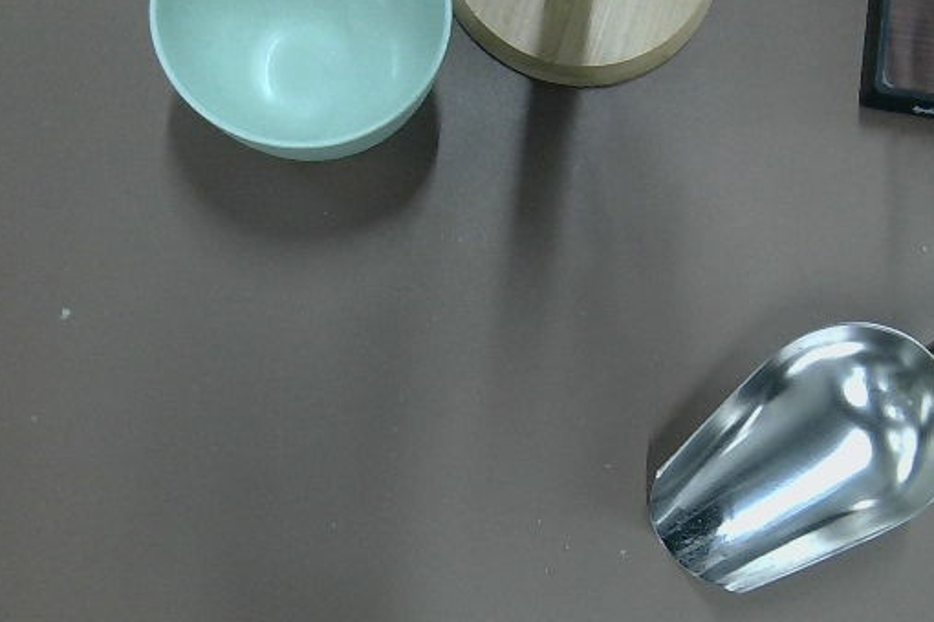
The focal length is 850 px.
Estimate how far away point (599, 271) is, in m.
0.431
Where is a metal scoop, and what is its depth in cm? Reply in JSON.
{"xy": [808, 447], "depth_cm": 40.2}
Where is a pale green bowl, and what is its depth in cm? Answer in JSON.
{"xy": [303, 48], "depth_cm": 42.5}
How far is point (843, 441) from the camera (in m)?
0.404
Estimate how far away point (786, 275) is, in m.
0.437
